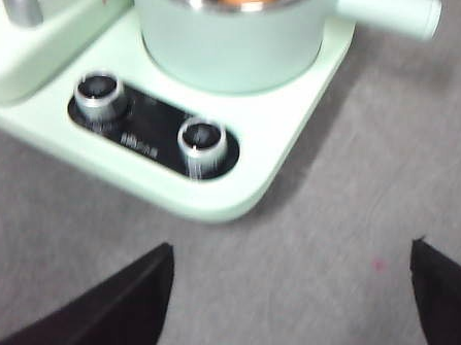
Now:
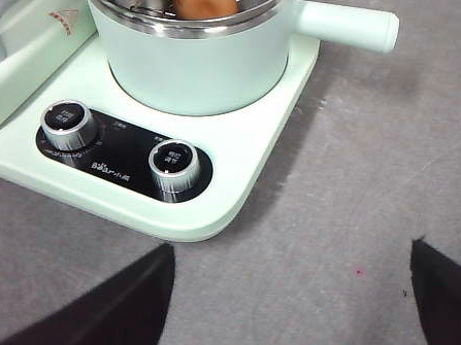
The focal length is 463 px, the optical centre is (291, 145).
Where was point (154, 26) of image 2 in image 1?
[191, 2]
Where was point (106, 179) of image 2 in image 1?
[134, 154]
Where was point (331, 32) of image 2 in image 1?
[370, 15]
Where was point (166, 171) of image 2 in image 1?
[194, 149]
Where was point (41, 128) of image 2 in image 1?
[74, 97]
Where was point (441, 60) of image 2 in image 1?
out of view
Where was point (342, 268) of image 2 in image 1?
[362, 260]
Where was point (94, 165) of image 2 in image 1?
[123, 139]
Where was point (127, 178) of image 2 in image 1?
[154, 154]
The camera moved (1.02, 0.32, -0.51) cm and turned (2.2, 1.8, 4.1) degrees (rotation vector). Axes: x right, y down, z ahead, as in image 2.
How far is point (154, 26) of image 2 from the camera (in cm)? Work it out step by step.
In image 1: (191, 2)
Lens distortion: small
Corrected for the turn = (191, 2) rotated by (-2.2, -1.8, -4.1) degrees = (168, 28)
Disparity in x = 168 - 154 = 14 px
Pixels from centre = 168 - 291 = -123 px
Depth = (focal length · move right - pixels from centre · move ahead) / disparity = (463 · 1.02 - (-123) · (-0.51)) / 14 = (472.26 - 62.73) / 14 = 409.53 / 14 = 29.3 cm
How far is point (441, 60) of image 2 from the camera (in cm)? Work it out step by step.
In image 1: out of view, so can't triangulate
Depth by eye ≈ 50.7 cm
